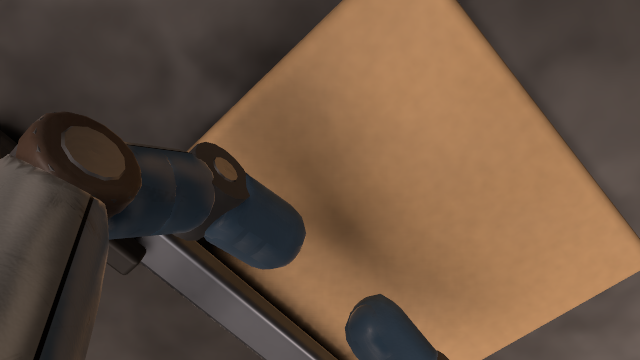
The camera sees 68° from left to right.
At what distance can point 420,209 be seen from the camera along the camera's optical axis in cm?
18.4

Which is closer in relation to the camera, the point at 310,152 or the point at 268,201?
the point at 268,201

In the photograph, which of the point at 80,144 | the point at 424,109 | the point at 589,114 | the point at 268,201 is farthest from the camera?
the point at 589,114

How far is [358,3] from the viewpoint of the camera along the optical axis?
6.02 inches

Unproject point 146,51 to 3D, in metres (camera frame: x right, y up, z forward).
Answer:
(-0.068, 0.051, 0.188)

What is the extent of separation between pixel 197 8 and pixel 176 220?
0.102 m

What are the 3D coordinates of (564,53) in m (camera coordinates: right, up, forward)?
(0.092, 0.048, 0.181)

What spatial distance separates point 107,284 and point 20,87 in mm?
102

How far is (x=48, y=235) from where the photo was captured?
0.070 m

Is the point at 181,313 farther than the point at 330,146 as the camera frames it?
Yes

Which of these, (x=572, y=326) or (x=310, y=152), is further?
(x=572, y=326)

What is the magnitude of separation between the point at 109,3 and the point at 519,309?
0.676ft

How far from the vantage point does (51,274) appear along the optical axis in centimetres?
6.6

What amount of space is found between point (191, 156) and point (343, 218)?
8.3 centimetres

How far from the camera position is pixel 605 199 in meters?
0.181

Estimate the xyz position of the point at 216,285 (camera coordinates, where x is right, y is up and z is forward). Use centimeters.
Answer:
(-4.0, -4.1, 18.6)

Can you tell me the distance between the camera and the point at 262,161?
179 millimetres

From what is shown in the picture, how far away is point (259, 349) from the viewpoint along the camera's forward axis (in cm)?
20.0

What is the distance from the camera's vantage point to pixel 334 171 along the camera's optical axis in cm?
17.9

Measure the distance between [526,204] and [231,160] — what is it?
11.5 cm

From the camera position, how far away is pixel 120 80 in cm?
19.3

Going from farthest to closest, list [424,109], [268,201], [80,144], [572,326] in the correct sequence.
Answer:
1. [572,326]
2. [424,109]
3. [268,201]
4. [80,144]

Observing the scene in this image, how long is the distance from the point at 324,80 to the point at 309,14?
0.032 m
